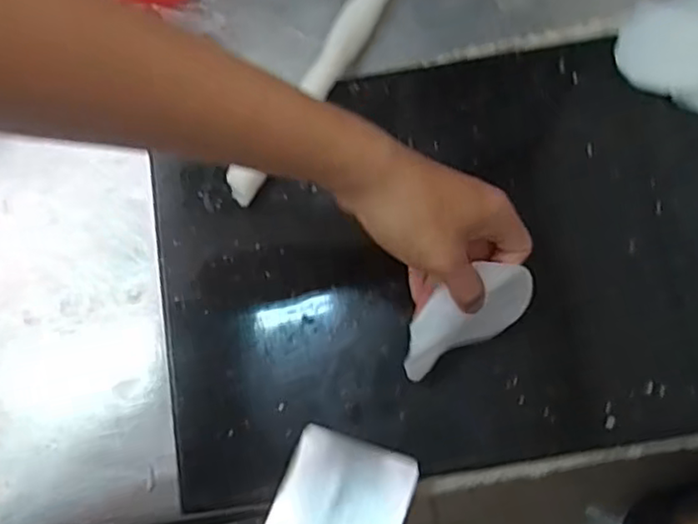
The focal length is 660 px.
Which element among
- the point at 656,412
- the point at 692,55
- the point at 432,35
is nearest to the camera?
the point at 656,412

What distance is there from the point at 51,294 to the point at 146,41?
1.075ft

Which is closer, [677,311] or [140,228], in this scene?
[677,311]

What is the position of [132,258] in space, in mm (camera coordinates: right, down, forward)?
(-174, -2, 544)

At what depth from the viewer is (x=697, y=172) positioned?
0.494m

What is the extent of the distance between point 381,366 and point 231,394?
0.113 meters

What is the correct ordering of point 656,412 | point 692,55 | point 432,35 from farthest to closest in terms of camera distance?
point 432,35 > point 692,55 > point 656,412

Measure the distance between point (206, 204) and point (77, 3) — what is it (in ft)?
0.867

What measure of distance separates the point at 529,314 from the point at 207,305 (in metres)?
0.241

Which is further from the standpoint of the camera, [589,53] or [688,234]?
[589,53]

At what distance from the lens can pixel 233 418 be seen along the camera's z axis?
0.486 meters

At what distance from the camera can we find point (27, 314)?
53.6 centimetres

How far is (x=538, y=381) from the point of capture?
0.474 metres

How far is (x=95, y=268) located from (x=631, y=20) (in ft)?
1.566

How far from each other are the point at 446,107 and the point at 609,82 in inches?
5.25

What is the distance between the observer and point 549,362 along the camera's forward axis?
47.6 centimetres

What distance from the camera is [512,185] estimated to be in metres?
0.499

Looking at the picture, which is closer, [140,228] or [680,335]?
[680,335]

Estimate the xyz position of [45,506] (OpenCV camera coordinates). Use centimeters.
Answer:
(-22.9, 18.6, 50.7)

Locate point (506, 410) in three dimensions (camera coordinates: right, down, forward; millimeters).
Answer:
(114, 108, 470)

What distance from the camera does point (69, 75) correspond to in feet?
0.906

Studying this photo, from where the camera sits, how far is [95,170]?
1.844ft

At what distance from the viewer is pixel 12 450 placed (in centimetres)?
52.3
